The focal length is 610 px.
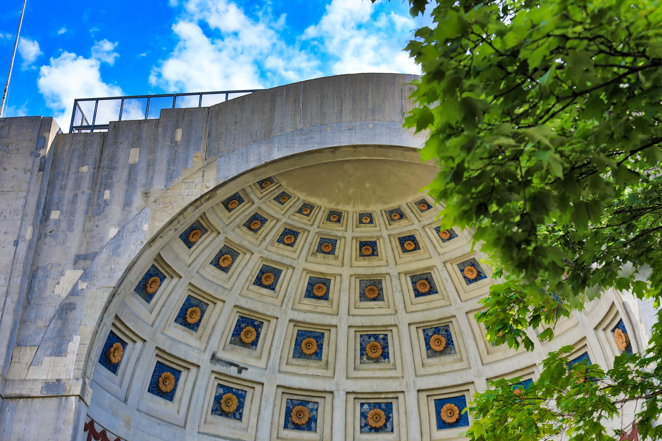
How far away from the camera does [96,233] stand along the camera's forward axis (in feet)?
38.7

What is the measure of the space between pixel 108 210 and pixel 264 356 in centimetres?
509

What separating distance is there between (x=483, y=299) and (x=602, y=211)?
3677 millimetres

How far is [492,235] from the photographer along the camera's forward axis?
4129 millimetres

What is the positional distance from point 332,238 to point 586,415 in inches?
378

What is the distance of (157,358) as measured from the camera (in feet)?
43.1

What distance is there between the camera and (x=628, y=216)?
6.05 meters

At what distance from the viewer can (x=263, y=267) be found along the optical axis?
14.6 meters

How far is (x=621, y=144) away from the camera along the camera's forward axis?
414 centimetres

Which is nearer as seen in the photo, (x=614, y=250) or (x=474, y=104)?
(x=474, y=104)

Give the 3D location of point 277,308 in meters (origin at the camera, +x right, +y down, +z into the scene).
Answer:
(-1.28, 2.13, 14.81)

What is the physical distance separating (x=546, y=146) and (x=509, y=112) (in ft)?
1.68

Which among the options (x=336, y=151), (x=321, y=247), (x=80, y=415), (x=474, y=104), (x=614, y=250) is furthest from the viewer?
(x=321, y=247)

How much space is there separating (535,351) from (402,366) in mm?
3148

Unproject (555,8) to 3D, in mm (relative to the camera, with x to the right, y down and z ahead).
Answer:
(1322, -1253, 3617)

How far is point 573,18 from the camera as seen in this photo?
143 inches

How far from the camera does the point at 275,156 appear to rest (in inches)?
487

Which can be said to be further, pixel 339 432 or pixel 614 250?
pixel 339 432

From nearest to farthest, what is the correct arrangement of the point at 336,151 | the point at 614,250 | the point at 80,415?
1. the point at 614,250
2. the point at 80,415
3. the point at 336,151

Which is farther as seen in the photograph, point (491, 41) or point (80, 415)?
point (80, 415)

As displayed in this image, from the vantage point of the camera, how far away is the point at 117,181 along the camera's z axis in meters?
12.3

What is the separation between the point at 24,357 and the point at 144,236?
9.58ft

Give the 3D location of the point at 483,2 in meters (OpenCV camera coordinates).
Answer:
(1.32, -1.89, 5.32)
